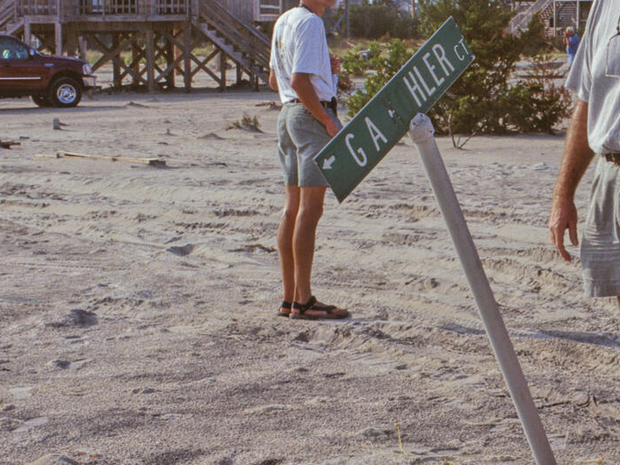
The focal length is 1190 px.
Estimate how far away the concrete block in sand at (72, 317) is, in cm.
698.4
